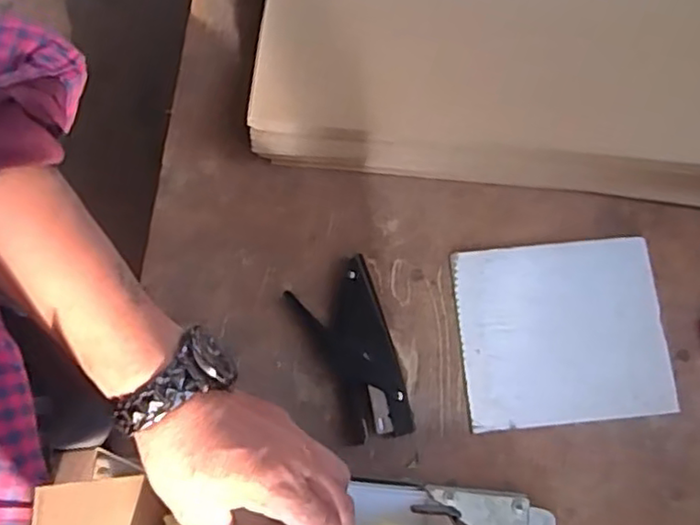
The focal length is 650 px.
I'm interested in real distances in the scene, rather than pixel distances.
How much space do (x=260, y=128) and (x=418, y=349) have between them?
230 mm

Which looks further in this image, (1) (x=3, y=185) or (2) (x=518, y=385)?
(2) (x=518, y=385)

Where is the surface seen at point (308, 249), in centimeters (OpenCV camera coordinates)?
(-3.6, -1.2, 57.9)

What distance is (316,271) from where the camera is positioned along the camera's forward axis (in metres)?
0.57

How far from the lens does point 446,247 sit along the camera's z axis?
0.58 metres

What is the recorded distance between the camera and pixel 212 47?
63.5 centimetres

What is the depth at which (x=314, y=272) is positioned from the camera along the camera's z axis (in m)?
0.57

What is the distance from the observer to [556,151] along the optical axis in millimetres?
519

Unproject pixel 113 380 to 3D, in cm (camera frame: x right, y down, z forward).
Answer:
(-12.4, 6.2, 34.8)

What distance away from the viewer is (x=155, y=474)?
352 mm

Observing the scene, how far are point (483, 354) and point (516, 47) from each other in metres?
0.27

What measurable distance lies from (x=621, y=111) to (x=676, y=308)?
0.18 meters

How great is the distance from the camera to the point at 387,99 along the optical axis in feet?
1.76

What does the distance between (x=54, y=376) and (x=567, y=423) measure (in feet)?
1.32

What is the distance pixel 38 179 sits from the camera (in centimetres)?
34.1

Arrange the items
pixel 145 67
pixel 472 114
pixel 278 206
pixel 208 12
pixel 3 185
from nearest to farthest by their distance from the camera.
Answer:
pixel 3 185
pixel 472 114
pixel 278 206
pixel 208 12
pixel 145 67

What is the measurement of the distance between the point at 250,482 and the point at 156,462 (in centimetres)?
5.1

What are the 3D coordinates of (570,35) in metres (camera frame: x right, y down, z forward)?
(0.190, -0.196, 0.550)

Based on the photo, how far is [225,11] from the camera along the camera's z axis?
649mm

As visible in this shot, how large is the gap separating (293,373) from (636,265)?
317mm

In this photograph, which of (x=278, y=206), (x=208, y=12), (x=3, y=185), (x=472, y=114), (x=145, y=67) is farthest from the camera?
(x=145, y=67)

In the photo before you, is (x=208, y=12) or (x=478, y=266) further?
(x=208, y=12)
